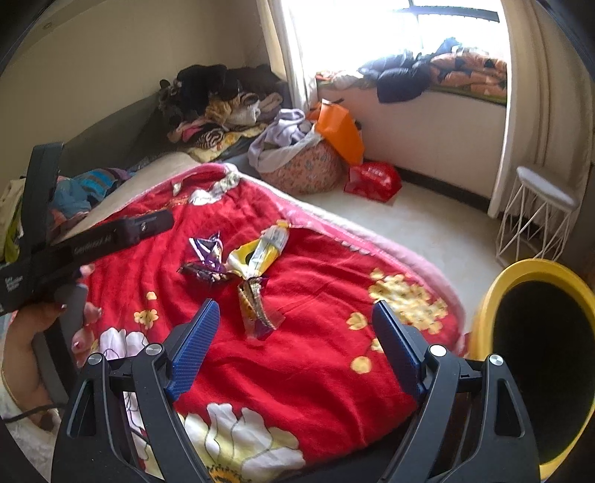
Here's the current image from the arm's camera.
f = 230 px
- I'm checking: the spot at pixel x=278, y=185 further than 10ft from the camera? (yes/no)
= no
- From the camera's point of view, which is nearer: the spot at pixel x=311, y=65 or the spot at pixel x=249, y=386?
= spot at pixel x=249, y=386
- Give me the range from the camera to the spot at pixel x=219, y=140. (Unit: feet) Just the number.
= 4.8
